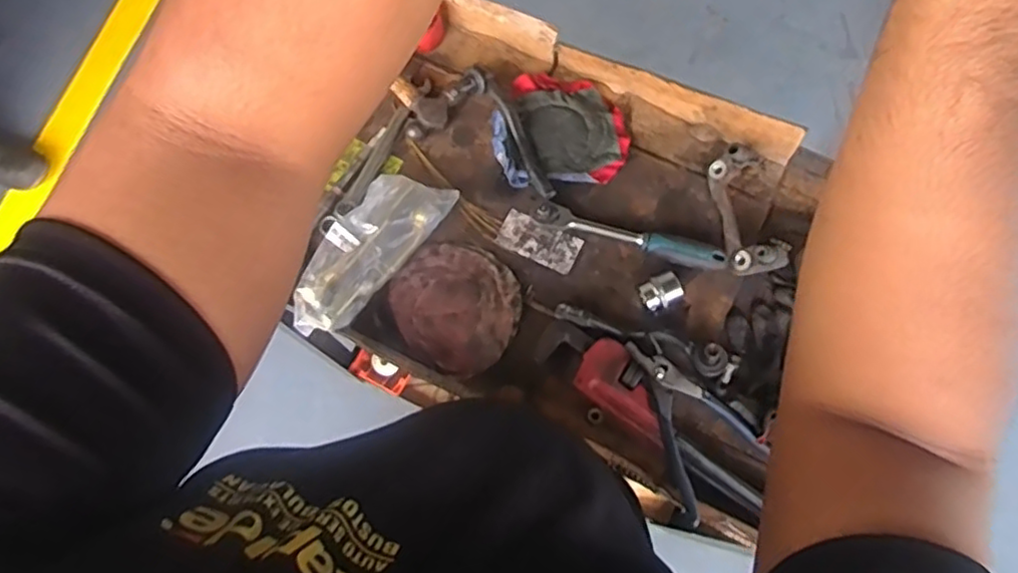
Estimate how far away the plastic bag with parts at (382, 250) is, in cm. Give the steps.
Endpoints: (422, 184), (294, 325)
Physical size ≈ 22.0 cm
Apparent size = √((422 - 294)² + (325 - 184)²) = 190 px
Focal length ≈ 650 px
Depth = focal length × physical size / apparent size = 650 × 22.0 / 190 = 75.3 cm
